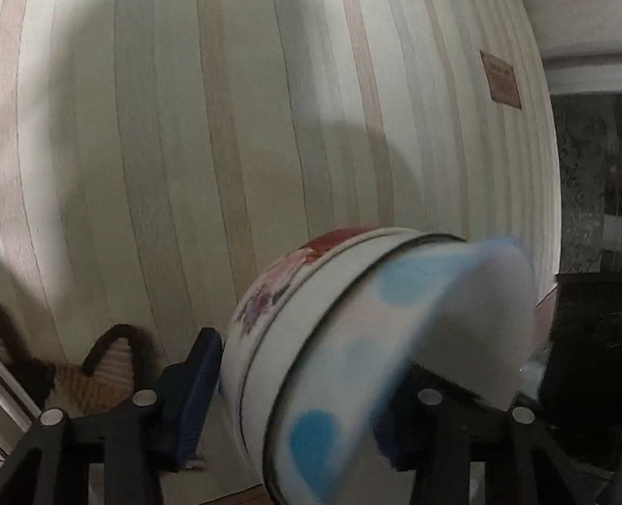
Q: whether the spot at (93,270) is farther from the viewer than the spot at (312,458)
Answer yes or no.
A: Yes.
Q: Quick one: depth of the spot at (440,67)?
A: Roughly 18.9 centimetres.
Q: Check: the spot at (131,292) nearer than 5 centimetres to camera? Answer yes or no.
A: No.
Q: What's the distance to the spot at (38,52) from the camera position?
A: Roughly 7.7 centimetres.
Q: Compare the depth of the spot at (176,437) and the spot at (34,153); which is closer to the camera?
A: The spot at (176,437).
